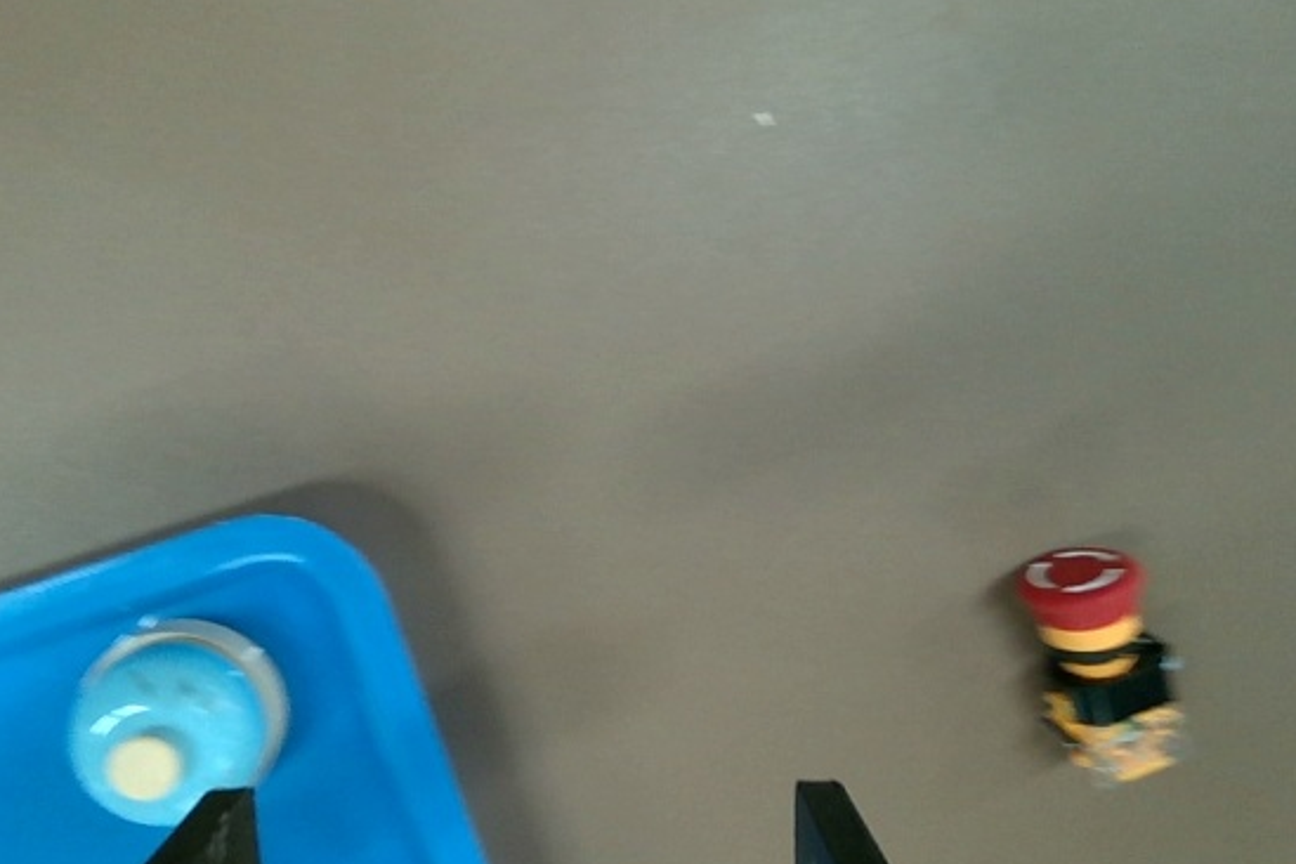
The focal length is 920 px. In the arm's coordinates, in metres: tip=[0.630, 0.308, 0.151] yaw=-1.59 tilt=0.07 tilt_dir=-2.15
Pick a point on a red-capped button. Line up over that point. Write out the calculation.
Red-capped button: pixel (1077, 588)
Where the gripper would land: (524, 573)
Gap right in the picture ≈ 0.185 m
Gap up in the picture ≈ -0.004 m
Picture right, in the arm's axes = (cos(yaw), sin(yaw)) = (cos(-1.59), sin(-1.59)) = (-0.019, -1.000)
Picture up, in the arm's axes = (-sin(yaw), cos(yaw)) = (1.000, -0.019)
Move = gap right × picture right + gap up × picture up = 0.185 × (-0.019, -1.000) + (-0.004) × (1.000, -0.019) = (-0.008, -0.185) m
Goal = tip + move = (0.630, 0.308) + (-0.008, -0.185) = (0.622, 0.123) m
Distance to move = √((-0.008)² + (-0.185)²) = 0.185 m
Lined up to begin with (within 0.02 m)? 0.185 ≥ 0.02, so no
